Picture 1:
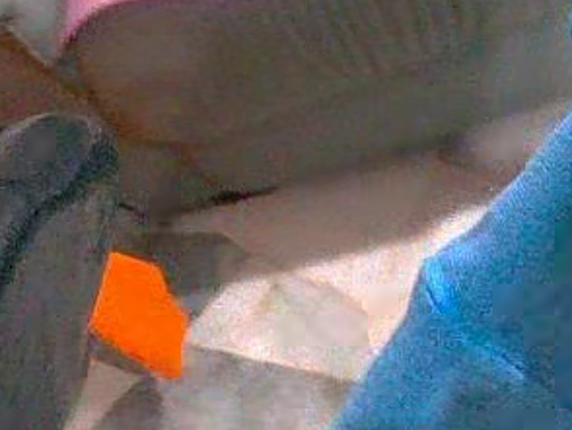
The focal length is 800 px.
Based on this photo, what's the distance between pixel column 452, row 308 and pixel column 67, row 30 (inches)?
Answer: Around 30.4 inches.
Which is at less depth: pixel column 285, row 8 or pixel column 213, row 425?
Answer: Pixel column 285, row 8.
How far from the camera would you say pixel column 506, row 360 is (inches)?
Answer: Around 4.3 inches.
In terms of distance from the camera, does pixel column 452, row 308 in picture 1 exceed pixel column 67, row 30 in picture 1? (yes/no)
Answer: No.
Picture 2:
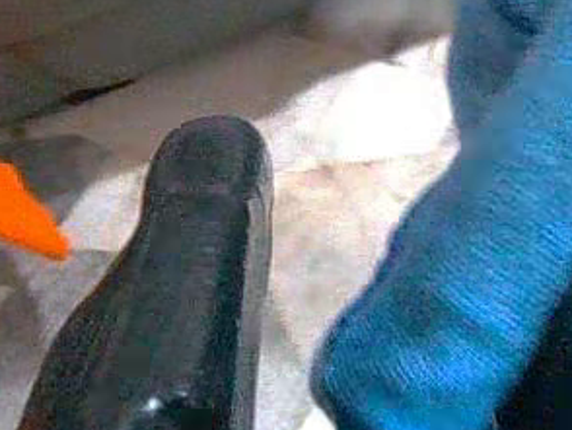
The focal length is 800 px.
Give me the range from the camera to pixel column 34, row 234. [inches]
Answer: Around 31.1 inches.
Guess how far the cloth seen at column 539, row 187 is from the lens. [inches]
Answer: Around 2.5 inches.
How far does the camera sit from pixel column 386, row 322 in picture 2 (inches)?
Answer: Around 2.7 inches.
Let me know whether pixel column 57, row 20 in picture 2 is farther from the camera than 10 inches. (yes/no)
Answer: Yes.
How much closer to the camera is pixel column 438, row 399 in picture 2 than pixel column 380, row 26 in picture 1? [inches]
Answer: 28.2 inches.
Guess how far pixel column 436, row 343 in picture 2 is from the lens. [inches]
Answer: Around 2.5 inches.
